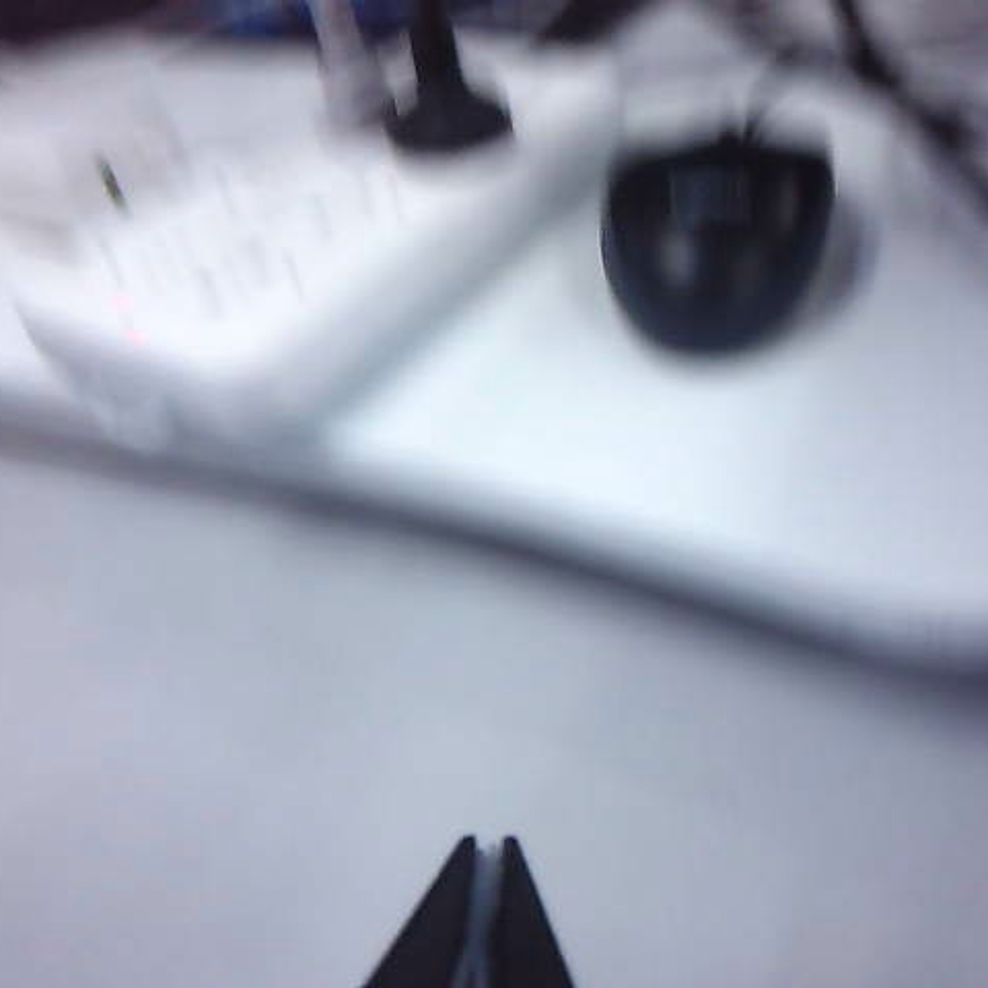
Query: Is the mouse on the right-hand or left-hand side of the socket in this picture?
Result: right
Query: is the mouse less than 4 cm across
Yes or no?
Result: no
